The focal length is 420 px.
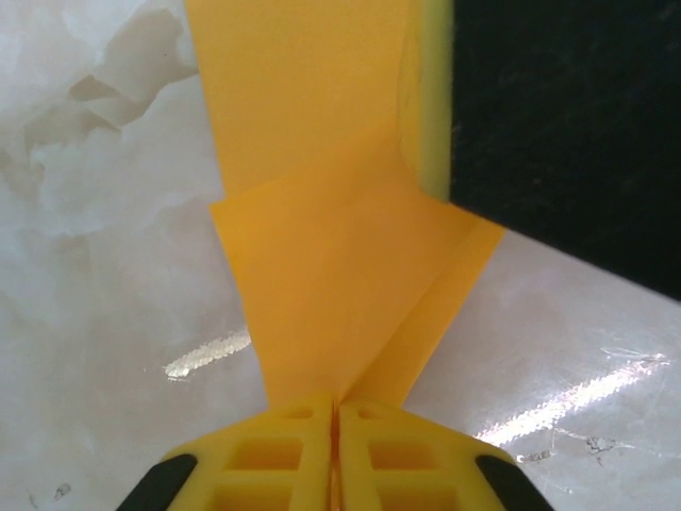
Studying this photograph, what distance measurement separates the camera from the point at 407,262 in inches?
4.61

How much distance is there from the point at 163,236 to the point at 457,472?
100mm

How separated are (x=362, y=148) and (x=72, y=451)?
12.5 cm

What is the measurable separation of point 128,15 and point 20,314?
0.097 metres

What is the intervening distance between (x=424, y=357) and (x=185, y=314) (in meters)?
0.069

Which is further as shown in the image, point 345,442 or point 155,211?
point 155,211

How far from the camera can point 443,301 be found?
0.379ft

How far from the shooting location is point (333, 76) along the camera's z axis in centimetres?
12.0

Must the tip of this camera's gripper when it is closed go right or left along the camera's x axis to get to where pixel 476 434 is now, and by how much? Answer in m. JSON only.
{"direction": "right", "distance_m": 0.038}

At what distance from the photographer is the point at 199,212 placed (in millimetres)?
122

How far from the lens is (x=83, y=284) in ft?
0.411

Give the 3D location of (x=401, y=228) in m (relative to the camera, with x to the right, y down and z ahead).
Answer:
(0.019, -0.009, 0.117)

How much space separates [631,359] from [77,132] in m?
0.171

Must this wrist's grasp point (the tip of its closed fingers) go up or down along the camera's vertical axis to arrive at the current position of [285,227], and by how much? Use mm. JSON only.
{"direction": "up", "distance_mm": 43}

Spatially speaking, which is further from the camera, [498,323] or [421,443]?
[498,323]

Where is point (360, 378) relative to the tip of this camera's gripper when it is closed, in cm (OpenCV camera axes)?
(0.7, -0.1, 2.3)

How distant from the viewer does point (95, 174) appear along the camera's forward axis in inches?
4.93

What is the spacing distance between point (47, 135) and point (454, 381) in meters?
0.141

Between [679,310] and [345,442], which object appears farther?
[679,310]

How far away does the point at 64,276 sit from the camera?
126 mm

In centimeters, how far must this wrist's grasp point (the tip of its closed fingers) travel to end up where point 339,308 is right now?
3.2

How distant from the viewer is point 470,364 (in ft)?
0.375

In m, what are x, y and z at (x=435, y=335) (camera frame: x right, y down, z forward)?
(0.028, 0.021, 0.115)

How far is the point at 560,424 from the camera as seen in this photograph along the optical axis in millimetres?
112

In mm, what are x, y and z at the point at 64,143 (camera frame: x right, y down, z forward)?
(-82, -35, 126)
